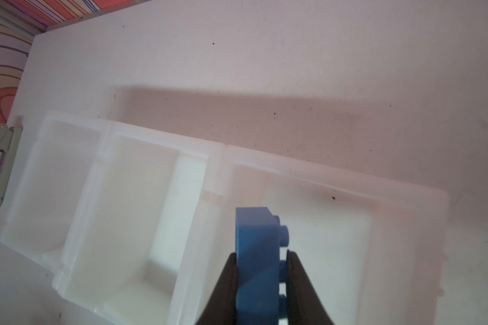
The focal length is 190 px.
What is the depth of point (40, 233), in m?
0.221
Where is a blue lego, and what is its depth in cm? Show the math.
Pixel: (261, 233)
Opposite edges: (236, 266), (286, 266)
Span in pixels = 286 - 236 = 50 px
Physical span: about 2.1 cm
Depth = focal length * physical span / span in pixels = 190 * 2.1 / 50 = 8.0 cm
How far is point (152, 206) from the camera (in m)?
0.213
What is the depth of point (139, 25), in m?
0.321
